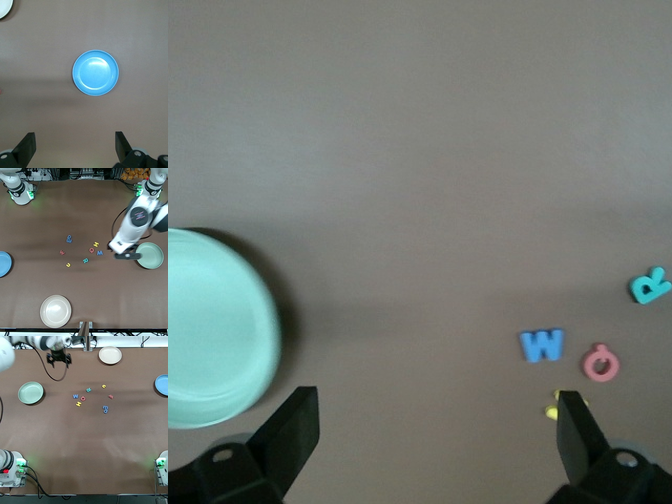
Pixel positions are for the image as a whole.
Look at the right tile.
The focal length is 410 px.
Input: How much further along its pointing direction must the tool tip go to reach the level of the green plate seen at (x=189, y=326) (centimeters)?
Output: 23.6 cm
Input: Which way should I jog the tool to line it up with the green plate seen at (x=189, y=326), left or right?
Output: left
